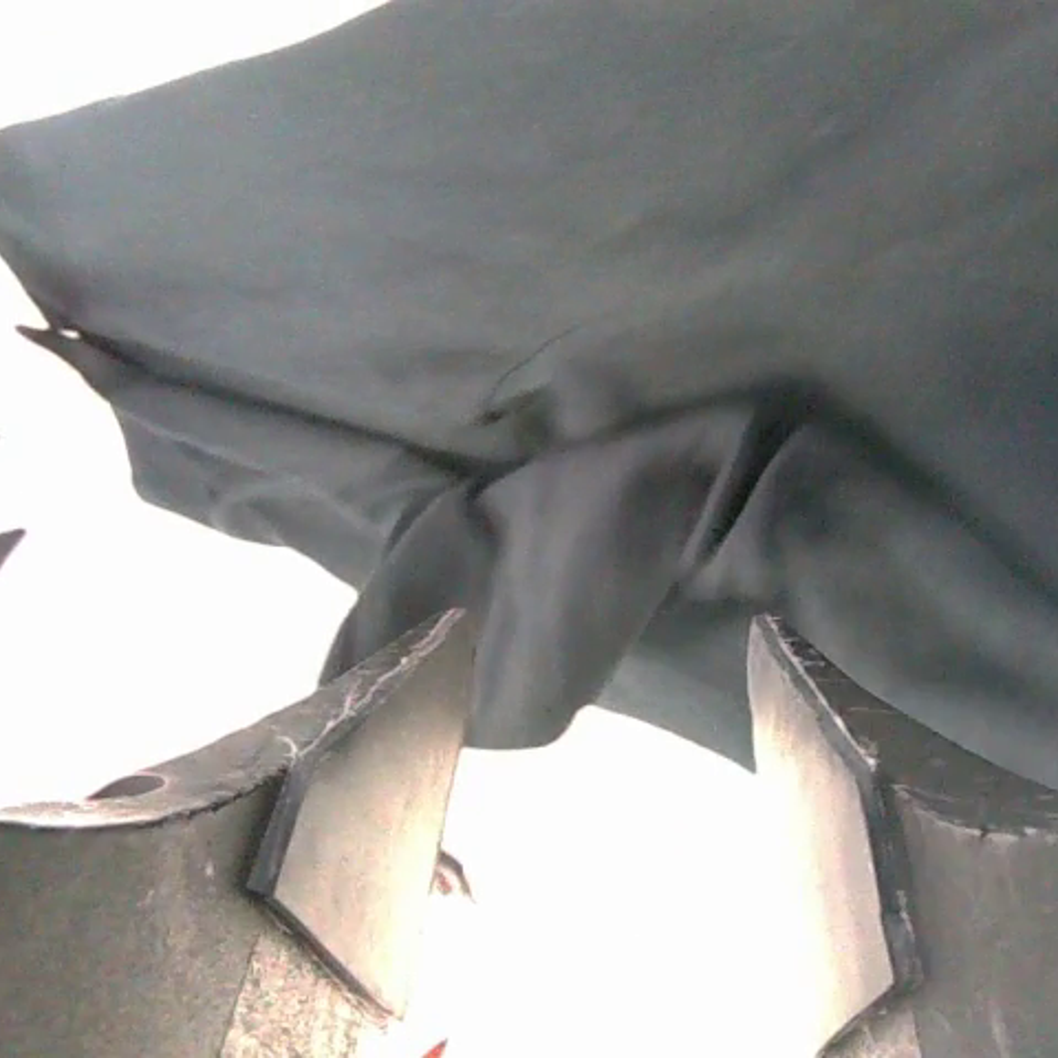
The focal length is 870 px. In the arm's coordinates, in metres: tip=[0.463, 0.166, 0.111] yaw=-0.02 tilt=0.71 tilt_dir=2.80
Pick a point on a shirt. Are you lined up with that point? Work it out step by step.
Shirt: at (688, 265)
Where the gripper would land if it went straight down: (828, 449)
Error right in the picture ≈ -0.044 m
Error up in the picture ≈ 0.030 m
Picture right, in the arm's axes = (cos(yaw), sin(yaw)) = (cos(-0.02), sin(-0.02)) = (1.000, -0.020)
Picture up, in the arm's axes = (-sin(yaw), cos(yaw)) = (0.020, 1.000)
Move = error right × picture right + error up × picture up = -0.044 × (1.000, -0.020) + 0.030 × (0.020, 1.000) = (-0.043, 0.031) m
Target = tip + move = (0.463, 0.166) + (-0.043, 0.031) = (0.420, 0.197) m
Length of the move = √((-0.043)² + 0.031²) = 0.053 m
Lined up (within 0.02 m)? 0.053 ≥ 0.02, so no
